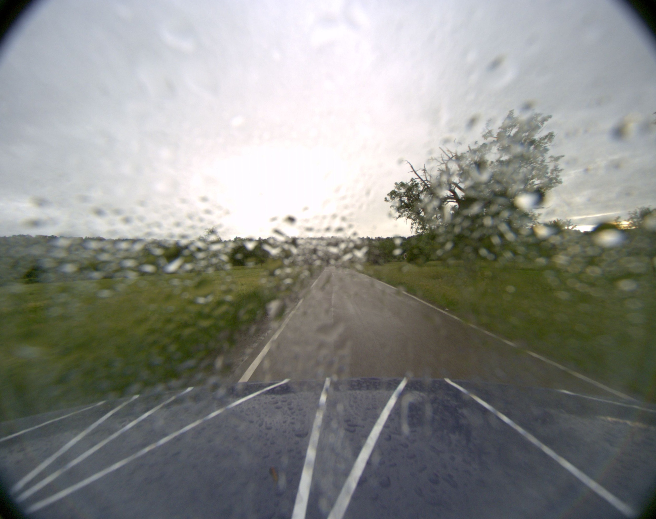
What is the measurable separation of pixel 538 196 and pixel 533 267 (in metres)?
19.0

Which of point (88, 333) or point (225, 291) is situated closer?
point (88, 333)

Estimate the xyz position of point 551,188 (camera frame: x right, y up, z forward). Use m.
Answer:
(10.86, 3.60, 11.26)

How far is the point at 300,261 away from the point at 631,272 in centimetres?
6519

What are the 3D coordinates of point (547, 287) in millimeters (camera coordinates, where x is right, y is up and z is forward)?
(9682, -1133, 10218)

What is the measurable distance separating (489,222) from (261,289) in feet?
40.2

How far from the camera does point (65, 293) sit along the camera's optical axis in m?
12.1

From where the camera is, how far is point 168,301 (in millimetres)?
8219

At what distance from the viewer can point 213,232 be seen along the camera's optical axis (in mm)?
51866

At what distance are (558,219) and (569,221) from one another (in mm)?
2488

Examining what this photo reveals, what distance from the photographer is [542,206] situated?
12.0 m

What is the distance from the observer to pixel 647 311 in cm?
557

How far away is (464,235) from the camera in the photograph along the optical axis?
13512 millimetres

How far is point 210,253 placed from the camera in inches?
1919

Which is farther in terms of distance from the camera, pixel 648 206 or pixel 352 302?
pixel 648 206

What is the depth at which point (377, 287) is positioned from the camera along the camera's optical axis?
12.1m

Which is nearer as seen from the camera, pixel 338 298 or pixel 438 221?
pixel 338 298

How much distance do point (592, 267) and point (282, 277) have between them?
94.7ft

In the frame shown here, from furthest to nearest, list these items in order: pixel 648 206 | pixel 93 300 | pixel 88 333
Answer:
pixel 648 206 → pixel 93 300 → pixel 88 333

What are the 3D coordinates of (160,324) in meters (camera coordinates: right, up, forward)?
(-3.25, -1.20, 4.45)

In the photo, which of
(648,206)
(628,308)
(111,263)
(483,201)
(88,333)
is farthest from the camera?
(111,263)

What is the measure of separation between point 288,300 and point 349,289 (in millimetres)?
3425

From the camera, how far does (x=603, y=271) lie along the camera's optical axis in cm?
1886
